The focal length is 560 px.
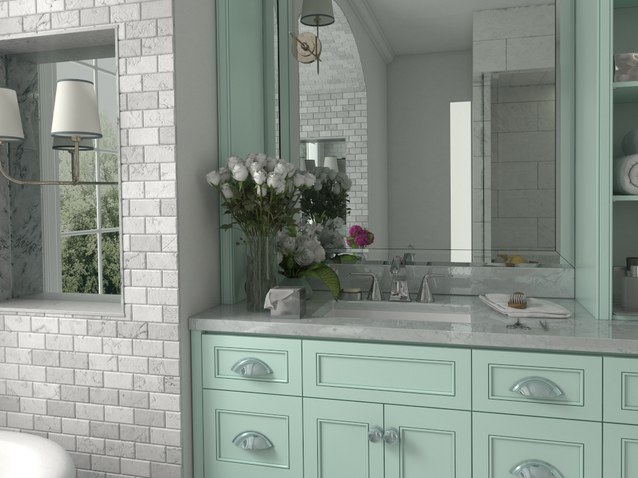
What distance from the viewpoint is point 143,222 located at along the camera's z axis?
2.11 metres

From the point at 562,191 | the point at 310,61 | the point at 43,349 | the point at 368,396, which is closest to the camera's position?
the point at 368,396

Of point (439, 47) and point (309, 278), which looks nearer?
point (439, 47)

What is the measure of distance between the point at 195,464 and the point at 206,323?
56cm

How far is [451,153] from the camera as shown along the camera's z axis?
101 inches

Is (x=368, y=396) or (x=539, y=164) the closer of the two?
(x=368, y=396)

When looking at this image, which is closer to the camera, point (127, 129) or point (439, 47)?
point (127, 129)

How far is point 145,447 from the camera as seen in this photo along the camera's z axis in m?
2.17

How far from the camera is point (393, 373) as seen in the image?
198 centimetres

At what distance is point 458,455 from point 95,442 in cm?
139

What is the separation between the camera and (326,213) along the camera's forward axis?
2.74m

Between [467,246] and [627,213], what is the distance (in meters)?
0.68

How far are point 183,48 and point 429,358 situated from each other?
4.78ft

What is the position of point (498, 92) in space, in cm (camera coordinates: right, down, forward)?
(81, -66, 249)

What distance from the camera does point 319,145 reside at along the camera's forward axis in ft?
8.93

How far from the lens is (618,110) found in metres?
2.37

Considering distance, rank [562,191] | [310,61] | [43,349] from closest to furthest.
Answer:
[43,349] < [562,191] < [310,61]

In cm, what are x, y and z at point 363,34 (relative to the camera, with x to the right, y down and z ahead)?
(21, -98, 263)

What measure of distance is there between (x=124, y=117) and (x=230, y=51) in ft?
1.84

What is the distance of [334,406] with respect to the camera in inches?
80.4

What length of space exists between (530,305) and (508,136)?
2.59 feet

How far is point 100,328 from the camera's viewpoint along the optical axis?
219cm

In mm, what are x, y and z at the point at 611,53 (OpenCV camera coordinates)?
(1050, -667, 1970)
